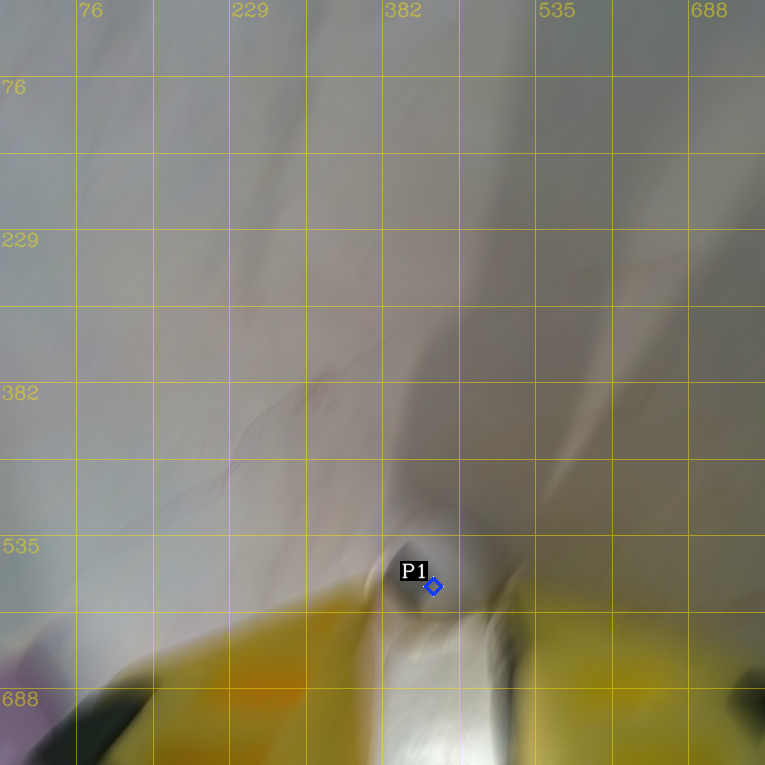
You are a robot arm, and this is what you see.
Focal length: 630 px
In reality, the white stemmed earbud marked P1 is 15 mm wide.
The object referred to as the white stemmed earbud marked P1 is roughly 23 mm long.
